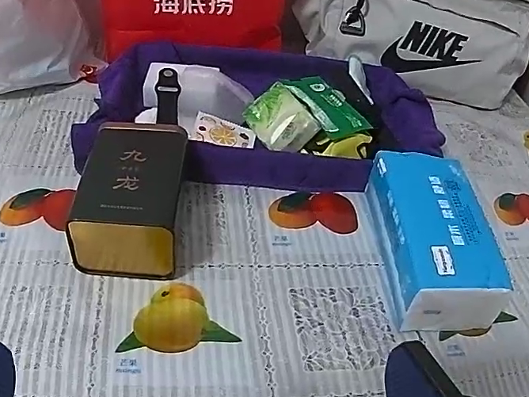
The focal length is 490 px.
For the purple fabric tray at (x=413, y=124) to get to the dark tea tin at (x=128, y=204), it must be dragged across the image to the left.
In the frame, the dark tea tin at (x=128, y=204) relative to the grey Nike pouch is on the left.
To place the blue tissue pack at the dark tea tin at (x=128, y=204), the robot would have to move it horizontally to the left in the image.
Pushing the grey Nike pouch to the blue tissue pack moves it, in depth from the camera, closer
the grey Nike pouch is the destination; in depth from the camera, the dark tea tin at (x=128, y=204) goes farther
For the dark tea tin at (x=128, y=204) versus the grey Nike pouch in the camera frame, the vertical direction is down.
